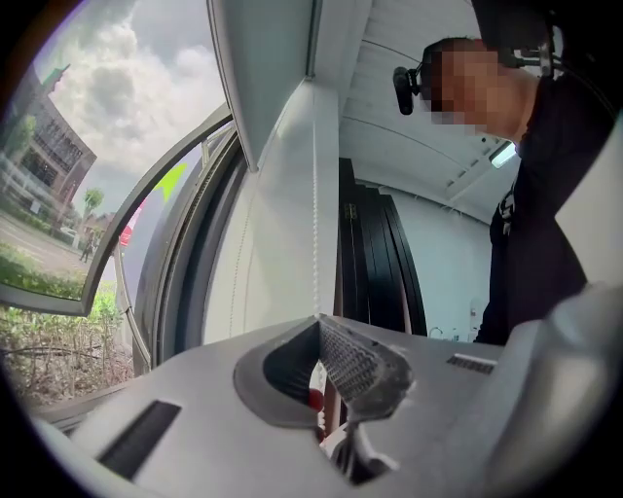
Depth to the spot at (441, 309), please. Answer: I'd say 135.2 cm.
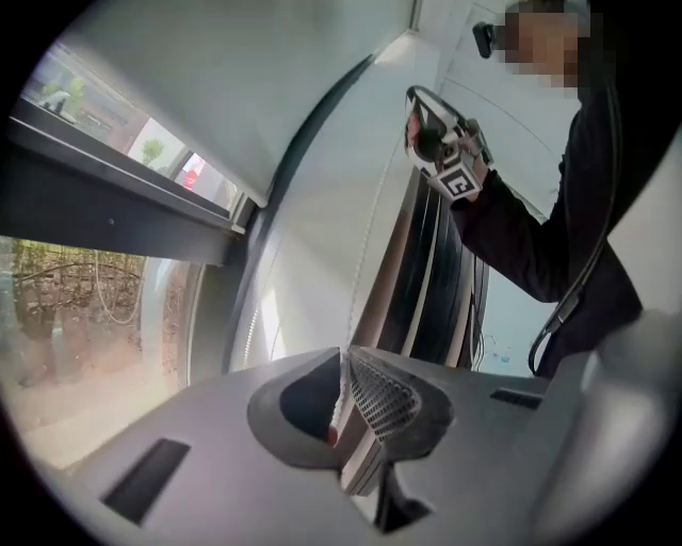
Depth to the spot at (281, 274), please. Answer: I'd say 31.6 cm.
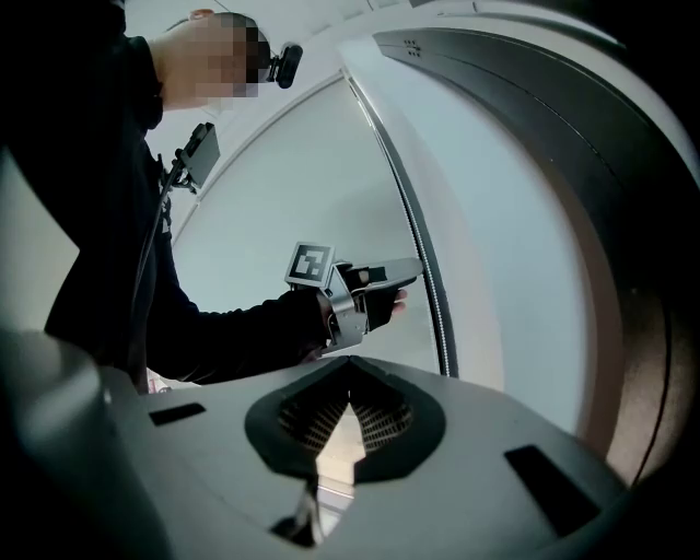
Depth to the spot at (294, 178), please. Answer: I'd say 60.3 cm.
